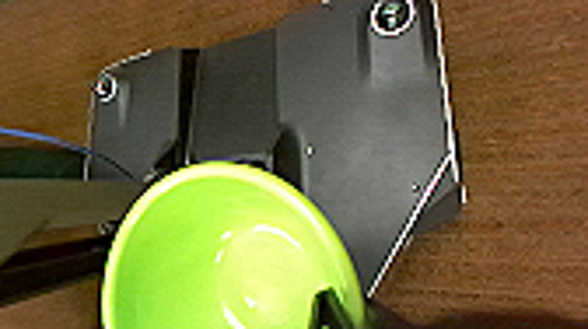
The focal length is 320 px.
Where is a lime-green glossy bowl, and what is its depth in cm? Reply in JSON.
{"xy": [229, 250], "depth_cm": 17.1}
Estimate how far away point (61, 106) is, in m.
1.021
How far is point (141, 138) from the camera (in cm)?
57.5
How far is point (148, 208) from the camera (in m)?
0.143
